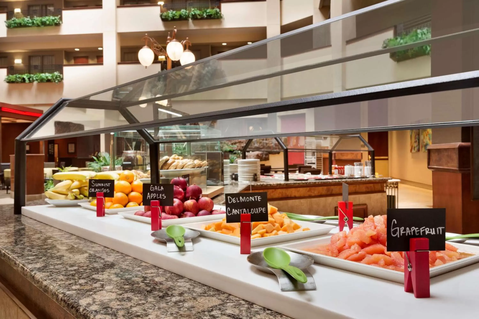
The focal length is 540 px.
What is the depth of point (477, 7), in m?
1.09
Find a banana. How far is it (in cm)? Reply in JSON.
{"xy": [74, 175], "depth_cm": 240.2}
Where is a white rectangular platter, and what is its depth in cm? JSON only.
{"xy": [265, 240], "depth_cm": 144.5}
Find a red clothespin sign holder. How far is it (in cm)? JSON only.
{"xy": [417, 268], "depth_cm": 111.1}
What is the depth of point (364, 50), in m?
1.23
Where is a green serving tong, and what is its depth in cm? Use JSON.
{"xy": [314, 218], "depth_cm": 187.7}
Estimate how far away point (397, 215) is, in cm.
111.0
